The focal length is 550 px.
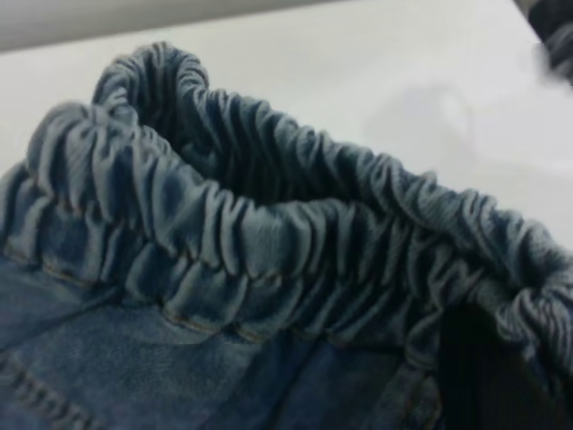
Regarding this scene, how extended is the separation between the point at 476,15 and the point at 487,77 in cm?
6.9

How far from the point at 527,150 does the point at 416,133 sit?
0.10 metres

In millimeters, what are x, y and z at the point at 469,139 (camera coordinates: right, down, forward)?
(129, -60, 403)

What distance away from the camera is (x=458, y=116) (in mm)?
408

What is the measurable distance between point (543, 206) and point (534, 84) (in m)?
0.12

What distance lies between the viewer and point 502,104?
0.43 metres

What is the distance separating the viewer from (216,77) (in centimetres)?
33.7

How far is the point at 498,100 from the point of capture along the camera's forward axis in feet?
1.42

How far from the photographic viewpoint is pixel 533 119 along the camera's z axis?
440 mm

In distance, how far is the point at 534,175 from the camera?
0.41 m

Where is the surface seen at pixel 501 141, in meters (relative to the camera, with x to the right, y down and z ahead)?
(0.157, -0.060, 0.414)

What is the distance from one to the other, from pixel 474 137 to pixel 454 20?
0.12 metres

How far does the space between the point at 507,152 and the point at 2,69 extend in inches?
13.25

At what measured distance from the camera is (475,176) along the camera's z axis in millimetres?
389

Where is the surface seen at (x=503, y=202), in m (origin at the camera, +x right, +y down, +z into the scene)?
(0.148, -0.014, 0.387)

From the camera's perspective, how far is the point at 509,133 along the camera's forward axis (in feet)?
1.39

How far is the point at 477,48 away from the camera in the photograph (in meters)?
0.45
